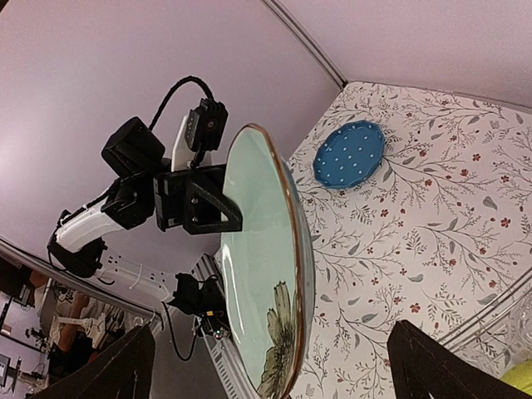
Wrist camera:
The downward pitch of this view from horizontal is 34 degrees.
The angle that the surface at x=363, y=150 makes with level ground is 1 degree.
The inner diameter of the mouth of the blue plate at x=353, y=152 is 17.8 centimeters.
